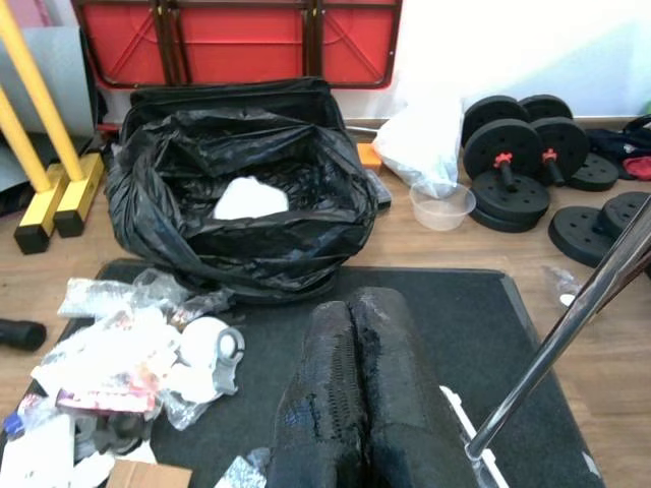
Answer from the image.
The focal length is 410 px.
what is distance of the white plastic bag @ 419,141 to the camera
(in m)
1.136 metres.
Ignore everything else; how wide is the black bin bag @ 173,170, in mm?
500 millimetres.
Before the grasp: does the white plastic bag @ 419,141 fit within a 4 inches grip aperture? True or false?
False.
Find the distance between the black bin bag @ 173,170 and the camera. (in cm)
85.7 centimetres.
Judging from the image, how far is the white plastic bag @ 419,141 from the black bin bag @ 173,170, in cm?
64.9 centimetres.
